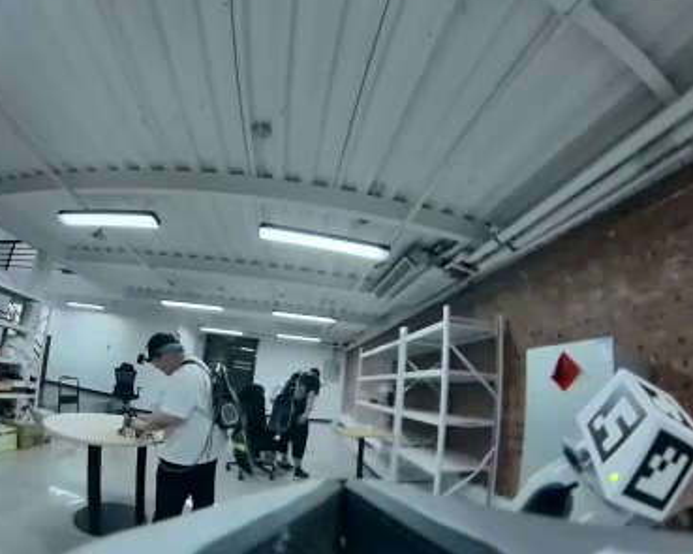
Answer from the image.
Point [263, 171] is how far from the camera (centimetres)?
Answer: 226.0 cm
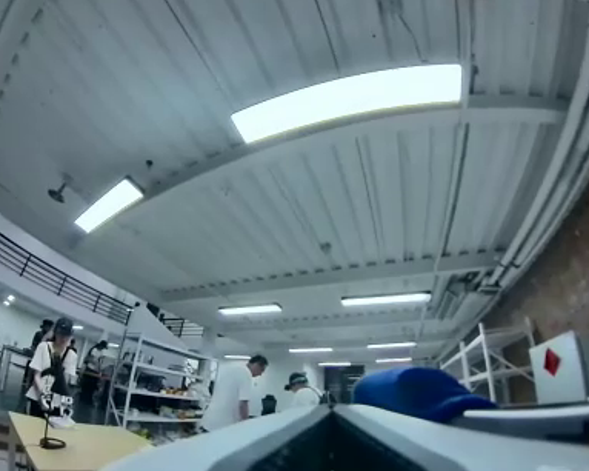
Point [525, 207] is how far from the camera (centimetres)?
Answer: 167.4 cm
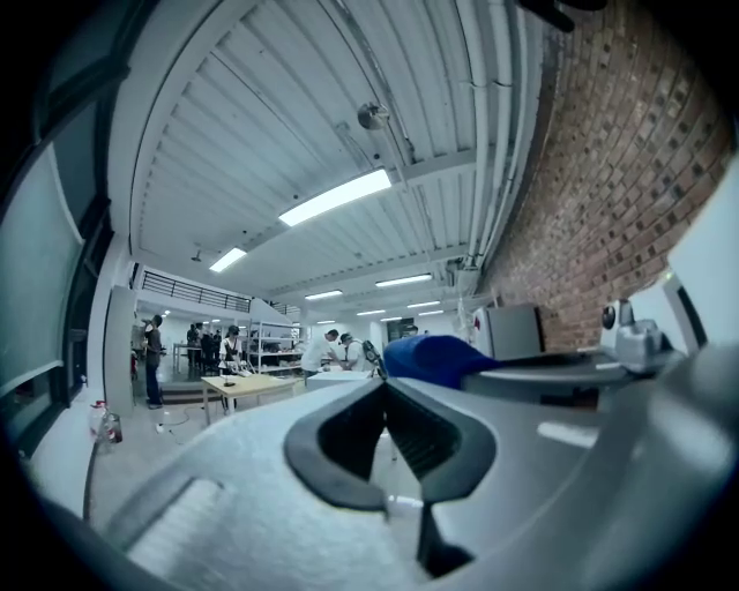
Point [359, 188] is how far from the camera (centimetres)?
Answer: 129.5 cm
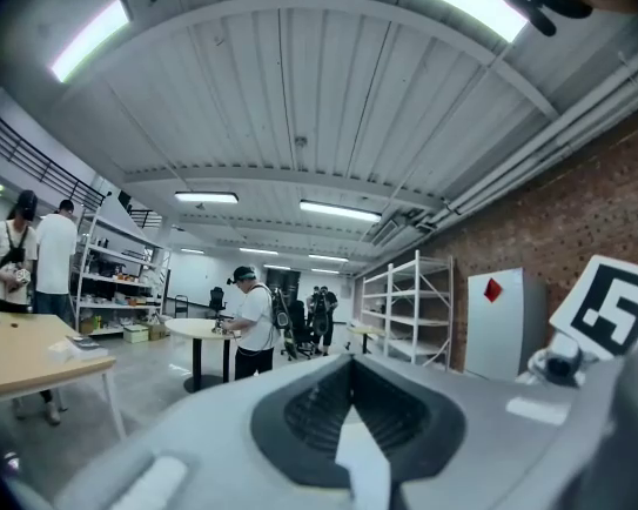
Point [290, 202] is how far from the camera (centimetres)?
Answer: 312.2 cm
